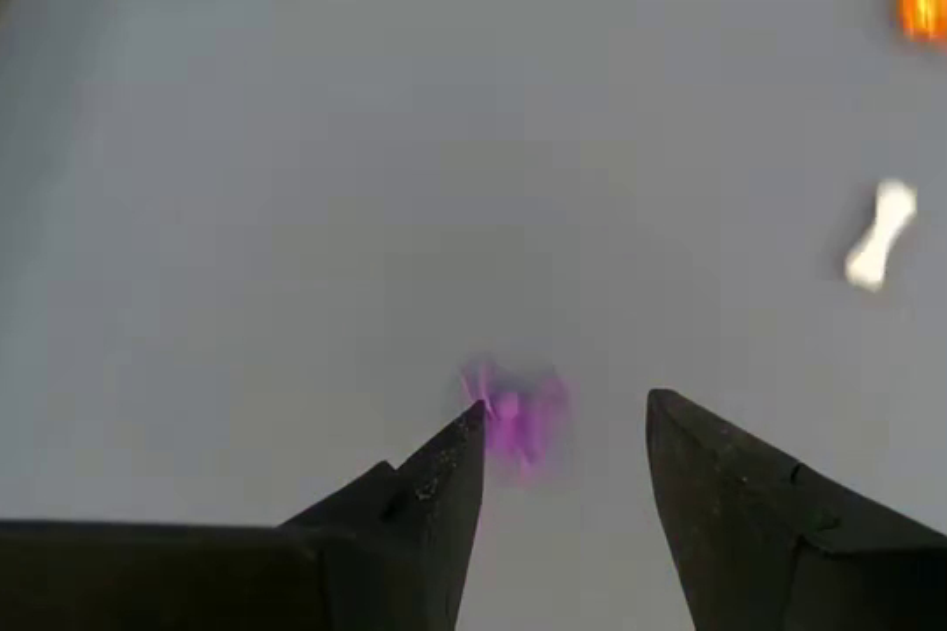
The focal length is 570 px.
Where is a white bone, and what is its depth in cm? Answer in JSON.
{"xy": [895, 209], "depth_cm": 15.0}
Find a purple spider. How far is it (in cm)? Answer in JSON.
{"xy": [525, 411], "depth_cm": 15.4}
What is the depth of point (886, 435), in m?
0.160
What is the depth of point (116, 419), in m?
0.149
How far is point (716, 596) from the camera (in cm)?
7.6
